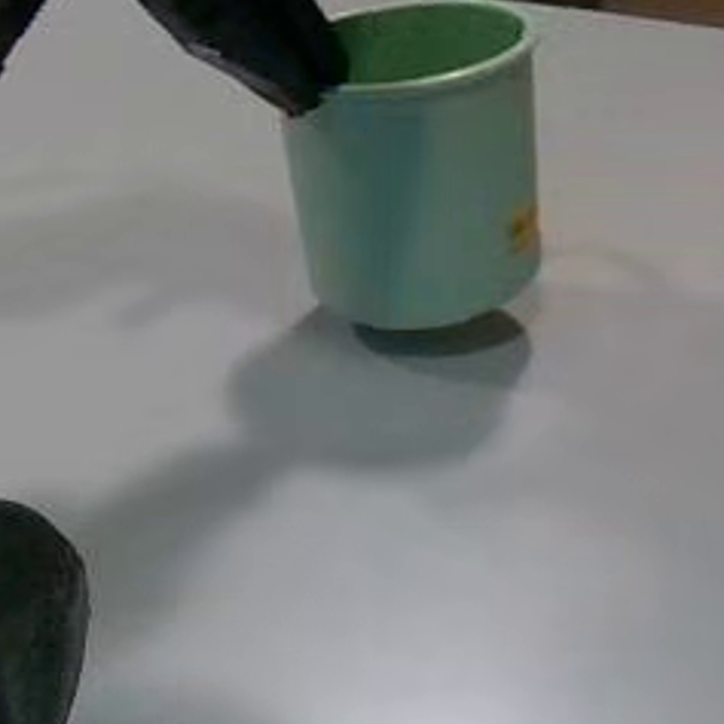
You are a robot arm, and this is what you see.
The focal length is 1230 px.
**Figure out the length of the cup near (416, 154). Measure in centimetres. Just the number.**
10.7

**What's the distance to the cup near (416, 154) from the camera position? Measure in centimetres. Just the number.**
34.8

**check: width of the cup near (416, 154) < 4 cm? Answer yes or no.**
no

